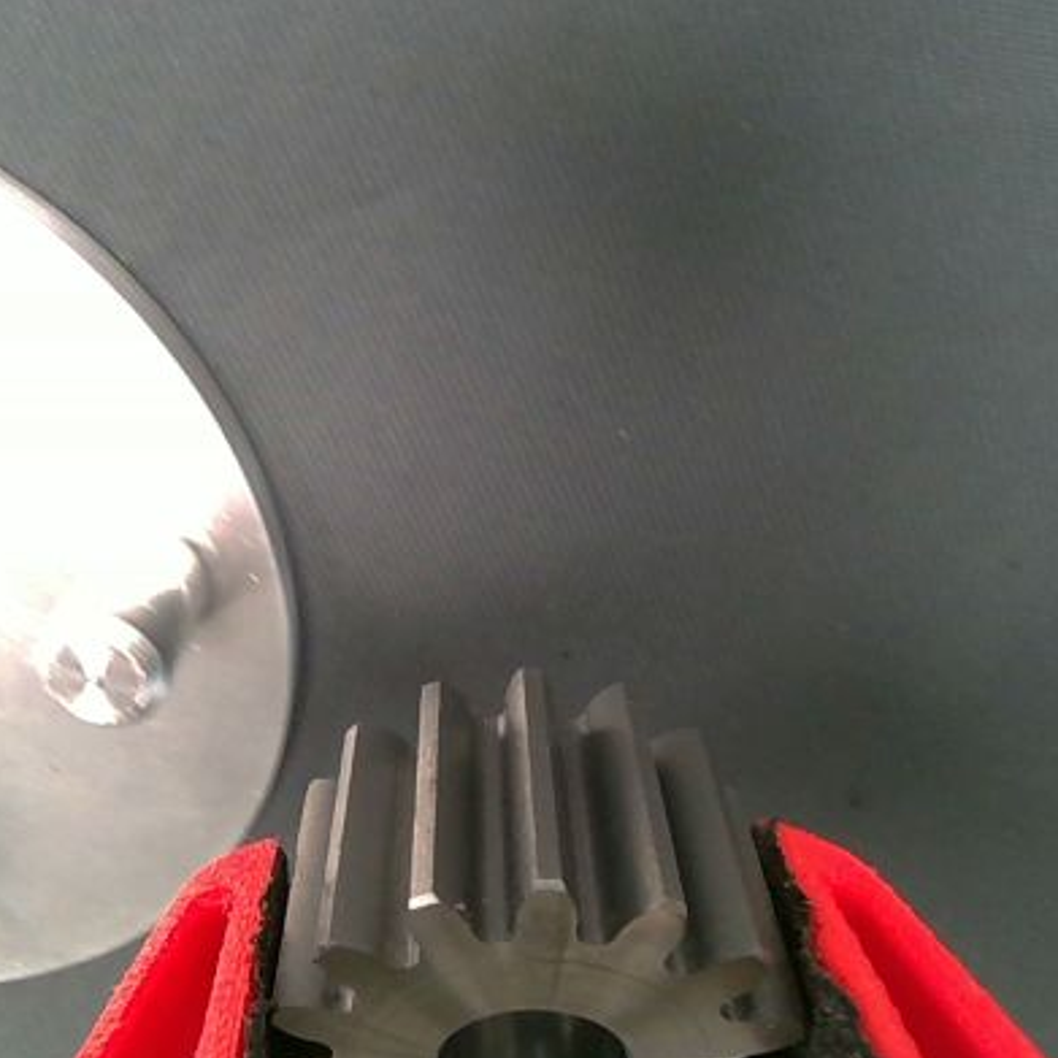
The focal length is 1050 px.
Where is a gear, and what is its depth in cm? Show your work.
Position in the image: (534, 967)
Edge pixels: (285, 936), (777, 936)
Apparent size = 777 - 285 = 492 px
Actual size ≈ 3.8 cm
Distance from the camera = focal length * actual size / apparent size = 1050 * 3.8 / 492 = 8.1 cm
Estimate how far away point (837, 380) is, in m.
0.127
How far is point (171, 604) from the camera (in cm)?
13.3
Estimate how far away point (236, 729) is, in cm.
14.8
